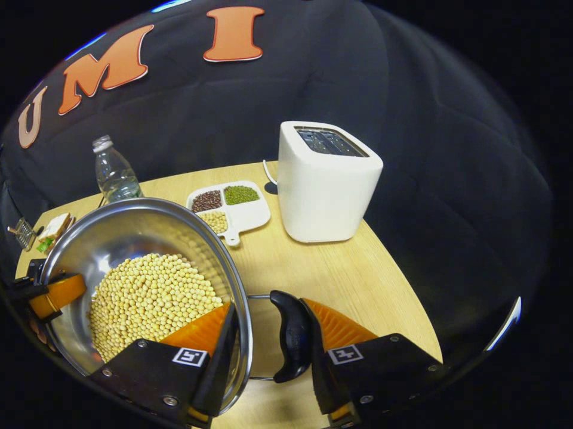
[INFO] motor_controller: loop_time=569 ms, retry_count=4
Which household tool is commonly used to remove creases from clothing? A clothes iron
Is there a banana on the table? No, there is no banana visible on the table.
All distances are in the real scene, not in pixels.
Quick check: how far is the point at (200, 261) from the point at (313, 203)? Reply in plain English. It's about 14.5 cm.
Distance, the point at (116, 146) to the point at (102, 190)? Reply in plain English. Straight line: 40.0 cm.
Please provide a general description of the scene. A gripper with orange and black fingers is positioned by a metal pot containing pale yellow beans. On the wooden table behind it are a divided white dish of beans, a clear bottle and a white appliance. Dark fabric hangs in the background, with large orange letters near the top.
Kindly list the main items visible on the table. Metal pot, beans, divided dish, bottle, white appliance
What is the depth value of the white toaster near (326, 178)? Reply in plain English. It's about 20.0 cm away.
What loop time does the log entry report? The log entry reports a loop time of 569 ms.
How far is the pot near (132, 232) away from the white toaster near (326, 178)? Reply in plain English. Around 23.0 cm.
